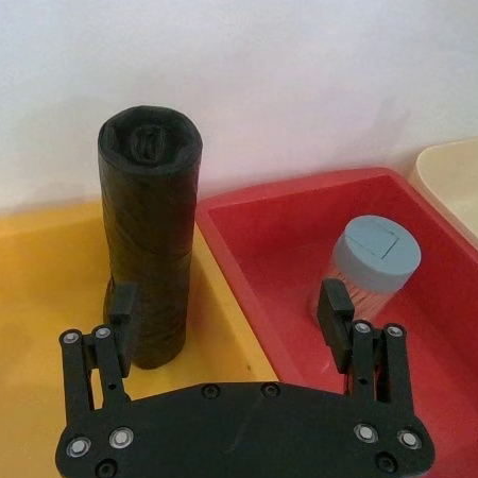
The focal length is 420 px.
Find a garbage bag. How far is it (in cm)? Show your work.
Position in the image: (149, 240)
Endpoints: (106, 238), (192, 238)
Apparent span = 192 - 106 = 86 px
Actual span ≈ 4.1 cm
Depth = focal length * actual span / apparent span = 420 * 4.1 / 86 = 20.0 cm
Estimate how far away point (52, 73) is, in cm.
20.0
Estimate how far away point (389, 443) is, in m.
0.102
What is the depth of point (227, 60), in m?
0.236
